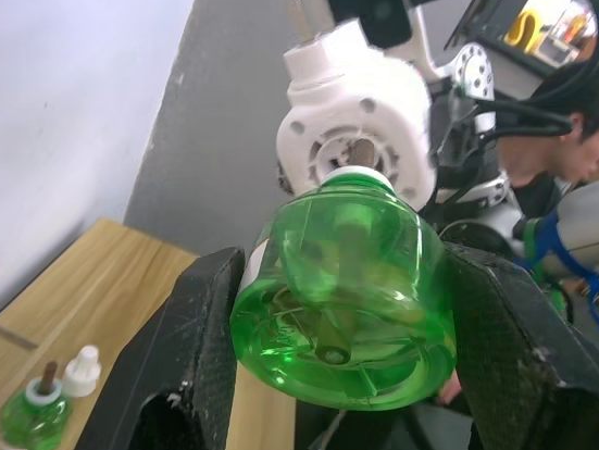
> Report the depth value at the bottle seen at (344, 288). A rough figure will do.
About 7 cm
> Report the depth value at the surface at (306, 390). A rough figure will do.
About 9 cm
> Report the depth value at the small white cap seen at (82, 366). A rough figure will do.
About 33 cm
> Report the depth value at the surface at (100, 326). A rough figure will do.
About 42 cm
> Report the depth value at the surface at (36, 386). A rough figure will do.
About 29 cm
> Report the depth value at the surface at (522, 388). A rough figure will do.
About 6 cm
